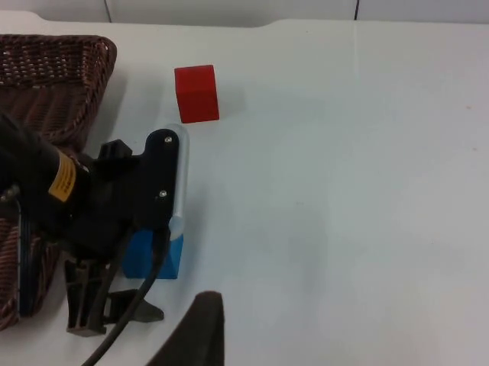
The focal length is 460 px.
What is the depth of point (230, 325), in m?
0.407
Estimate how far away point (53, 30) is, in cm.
73.5
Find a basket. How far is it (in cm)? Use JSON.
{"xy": [55, 76], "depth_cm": 61.3}
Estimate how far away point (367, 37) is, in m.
0.695
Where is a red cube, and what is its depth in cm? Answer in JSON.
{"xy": [195, 91], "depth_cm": 54.8}
